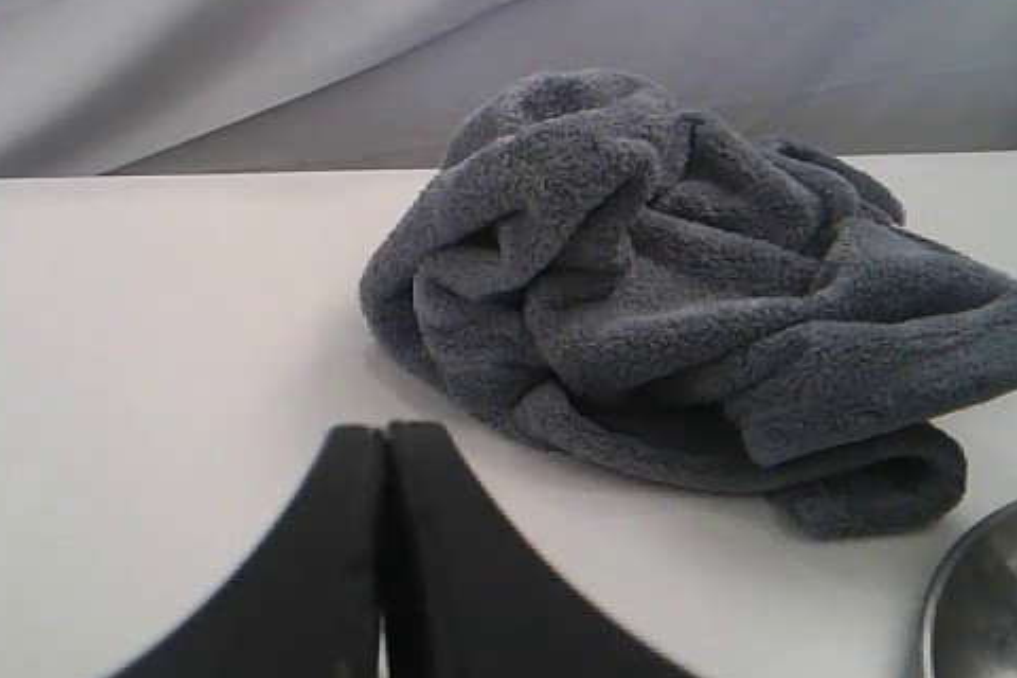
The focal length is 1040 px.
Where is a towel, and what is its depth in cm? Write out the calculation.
Location: (700, 289)
Edge pixels: (421, 194), (955, 412)
Span in the image = √((955 − 421)² + (412 − 194)²) = 577 px
Actual span ≈ 22.0 cm
Distance = focal length × actual span ÷ span in the image = 1040 × 22.0 ÷ 577 = 39.7 cm
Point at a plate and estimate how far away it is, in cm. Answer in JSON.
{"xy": [996, 653], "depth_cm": 32.2}
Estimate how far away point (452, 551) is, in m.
0.09
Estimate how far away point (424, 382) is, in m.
0.48
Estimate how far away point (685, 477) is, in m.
0.40
